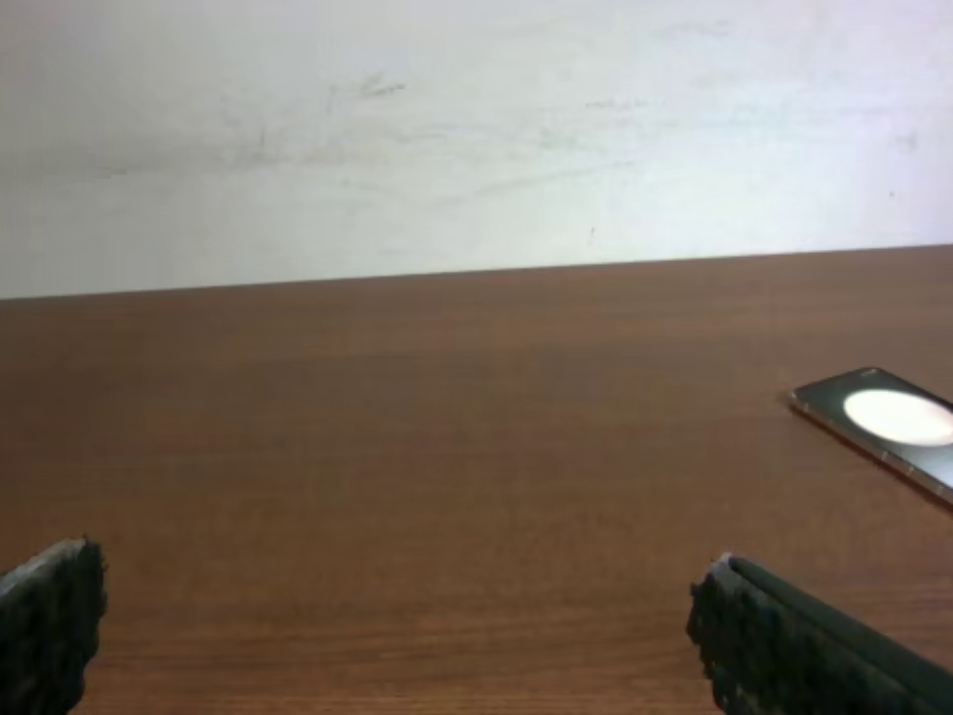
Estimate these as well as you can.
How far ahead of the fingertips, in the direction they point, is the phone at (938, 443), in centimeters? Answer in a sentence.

Ignoring sideways offset, the phone at (938, 443) is ahead of the fingertips along the tool axis by 21.8 cm.

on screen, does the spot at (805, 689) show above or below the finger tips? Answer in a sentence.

The spot at (805, 689) appears below the finger tips in the image.

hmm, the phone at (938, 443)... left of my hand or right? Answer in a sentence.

Relative to the gripper, the phone at (938, 443) is on the right.

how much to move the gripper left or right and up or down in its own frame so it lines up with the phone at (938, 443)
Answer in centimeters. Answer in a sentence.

The alignment correction needed for the phone at (938, 443) in the tool frame is 28.3 cm right and 12.0 cm down.

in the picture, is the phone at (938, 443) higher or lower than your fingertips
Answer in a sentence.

The phone at (938, 443) is higher in the picture.

